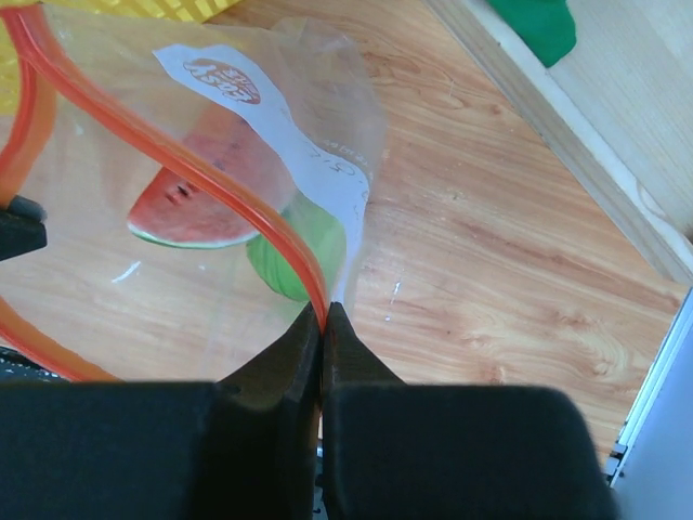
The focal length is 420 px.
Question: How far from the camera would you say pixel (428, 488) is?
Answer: Close to 29 millimeters.

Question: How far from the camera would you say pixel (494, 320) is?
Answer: Close to 426 millimeters.

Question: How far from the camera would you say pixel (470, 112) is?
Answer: Close to 390 millimeters.

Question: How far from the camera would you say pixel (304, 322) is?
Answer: Close to 119 millimeters.

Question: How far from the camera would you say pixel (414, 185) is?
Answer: Close to 400 millimeters.

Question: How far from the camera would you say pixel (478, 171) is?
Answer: Close to 400 millimeters.

